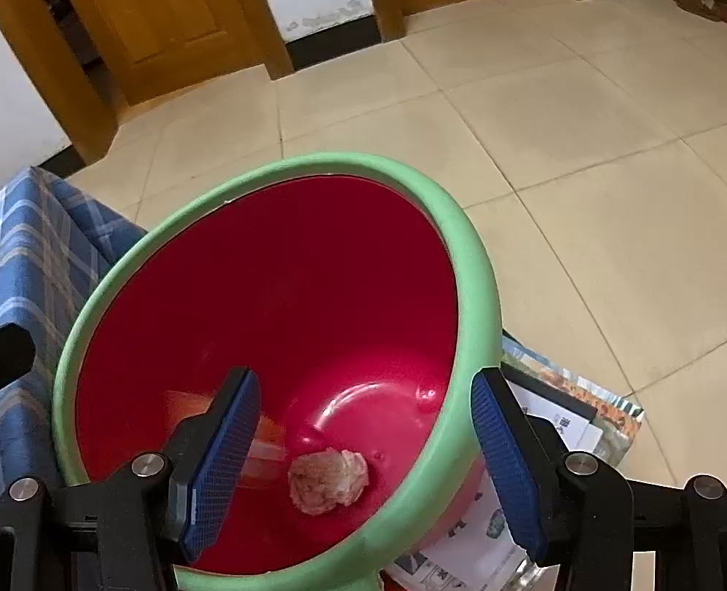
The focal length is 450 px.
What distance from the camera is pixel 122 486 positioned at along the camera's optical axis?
68 millimetres

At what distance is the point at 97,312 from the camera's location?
9.80 inches

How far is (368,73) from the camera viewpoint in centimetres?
137.6

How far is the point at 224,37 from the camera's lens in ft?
5.102

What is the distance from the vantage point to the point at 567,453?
3.11 inches

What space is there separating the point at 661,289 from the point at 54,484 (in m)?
0.870

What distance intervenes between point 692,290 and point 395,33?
53.53 inches

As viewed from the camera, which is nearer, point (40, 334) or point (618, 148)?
point (40, 334)

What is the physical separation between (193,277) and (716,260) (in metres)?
0.891

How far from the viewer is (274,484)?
1.210 ft

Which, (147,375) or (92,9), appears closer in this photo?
(147,375)

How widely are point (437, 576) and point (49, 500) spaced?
1.119 feet

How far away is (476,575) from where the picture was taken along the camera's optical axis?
307mm

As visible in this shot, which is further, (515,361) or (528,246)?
(528,246)

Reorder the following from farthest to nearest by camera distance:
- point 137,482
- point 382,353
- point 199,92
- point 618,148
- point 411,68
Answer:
point 199,92 > point 411,68 > point 618,148 > point 382,353 > point 137,482

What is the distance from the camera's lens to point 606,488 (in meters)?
0.067

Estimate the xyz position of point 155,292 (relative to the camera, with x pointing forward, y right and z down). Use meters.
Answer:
(0.282, -0.140, 0.000)

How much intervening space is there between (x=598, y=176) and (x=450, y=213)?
874 mm

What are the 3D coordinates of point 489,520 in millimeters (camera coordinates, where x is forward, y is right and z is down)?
(330, 103, 188)

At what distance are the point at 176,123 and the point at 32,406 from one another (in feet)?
5.383

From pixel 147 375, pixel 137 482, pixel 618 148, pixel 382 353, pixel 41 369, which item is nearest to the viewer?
pixel 137 482

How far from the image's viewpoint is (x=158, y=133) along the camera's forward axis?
1548 mm

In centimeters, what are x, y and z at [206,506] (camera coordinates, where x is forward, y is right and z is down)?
(7.5, -2.9, 4.0)
